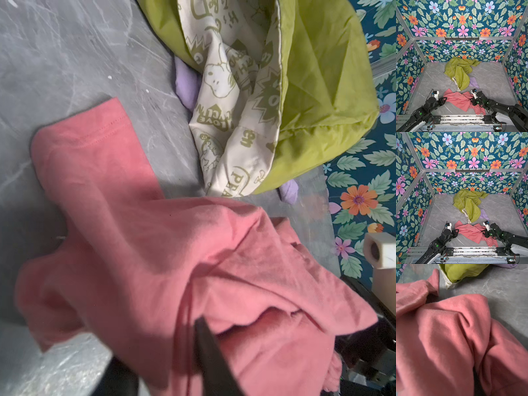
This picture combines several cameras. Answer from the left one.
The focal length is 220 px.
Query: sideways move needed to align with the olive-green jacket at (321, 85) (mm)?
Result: Roughly 155 millimeters right for the olive-green jacket at (321, 85).
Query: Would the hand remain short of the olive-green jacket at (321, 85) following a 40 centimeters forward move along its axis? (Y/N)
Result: N
